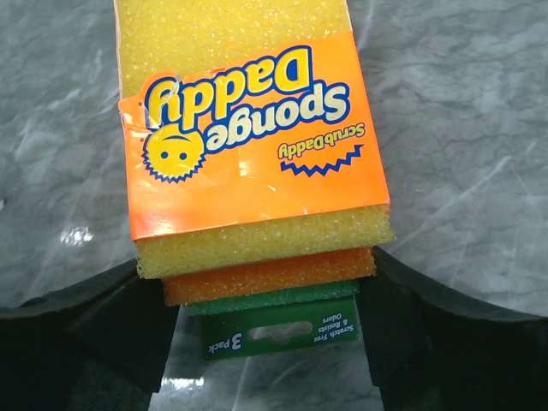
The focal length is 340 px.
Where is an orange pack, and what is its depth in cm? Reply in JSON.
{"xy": [261, 137], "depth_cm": 9.1}
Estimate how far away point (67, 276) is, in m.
0.154
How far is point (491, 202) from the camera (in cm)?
15.4
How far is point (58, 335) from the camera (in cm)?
6.4
